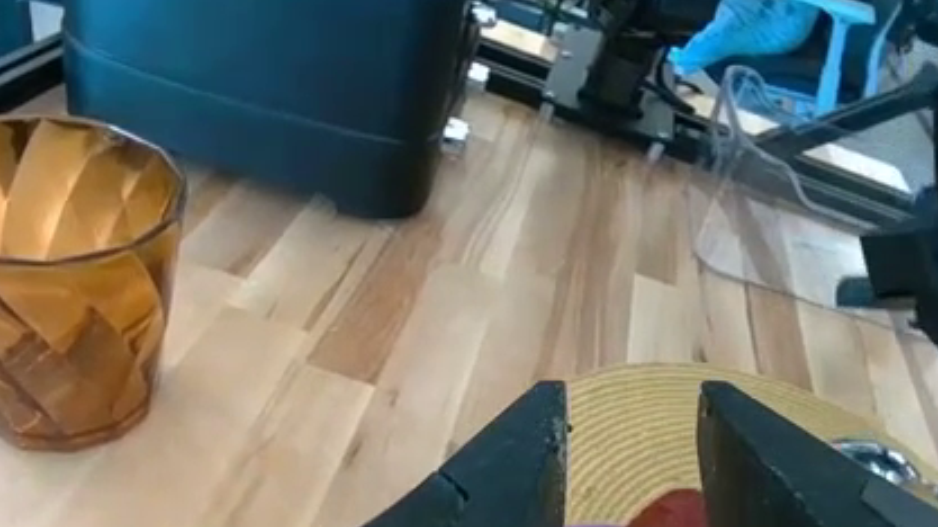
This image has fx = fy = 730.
(1) how far ahead along the gripper direction is the amber cup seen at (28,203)
(in cm)
Solution: about 19.0 centimetres
(2) Should the hand be moved left or right to match up with the amber cup?
Solution: left
